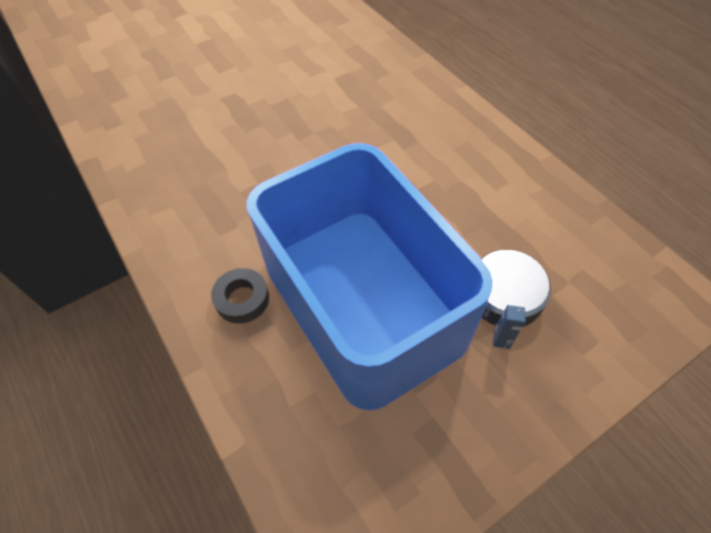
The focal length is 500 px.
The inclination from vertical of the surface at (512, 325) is 1 degree.
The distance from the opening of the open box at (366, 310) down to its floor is 108 millimetres.
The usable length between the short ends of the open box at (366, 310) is 210 millimetres.
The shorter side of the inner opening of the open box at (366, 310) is 136 millimetres.
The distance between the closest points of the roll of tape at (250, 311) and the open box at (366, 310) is 8 millimetres.
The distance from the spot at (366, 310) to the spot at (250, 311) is 124 millimetres.
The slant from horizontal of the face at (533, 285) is 0 degrees.
